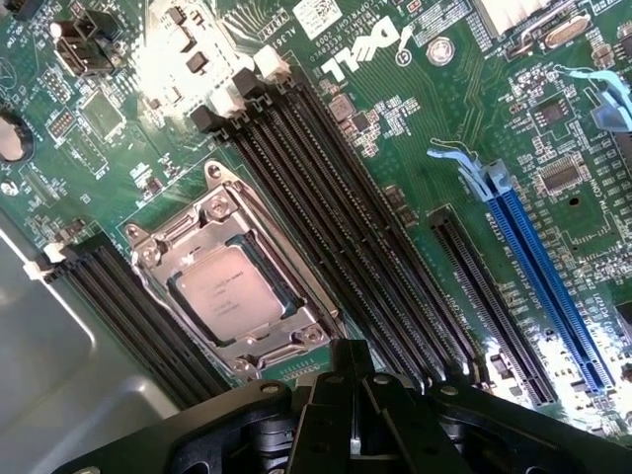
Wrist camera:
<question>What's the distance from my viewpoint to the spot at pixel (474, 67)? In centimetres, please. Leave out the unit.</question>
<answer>12.0</answer>
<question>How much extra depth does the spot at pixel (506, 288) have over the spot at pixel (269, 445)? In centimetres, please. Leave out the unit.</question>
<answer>4.6</answer>
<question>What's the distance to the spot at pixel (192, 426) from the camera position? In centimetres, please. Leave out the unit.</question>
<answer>8.6</answer>
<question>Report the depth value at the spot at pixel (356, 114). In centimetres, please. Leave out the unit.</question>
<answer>13.5</answer>
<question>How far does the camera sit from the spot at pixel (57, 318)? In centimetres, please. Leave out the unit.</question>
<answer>19.9</answer>
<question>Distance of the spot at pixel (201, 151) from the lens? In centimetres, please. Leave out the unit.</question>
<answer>15.6</answer>
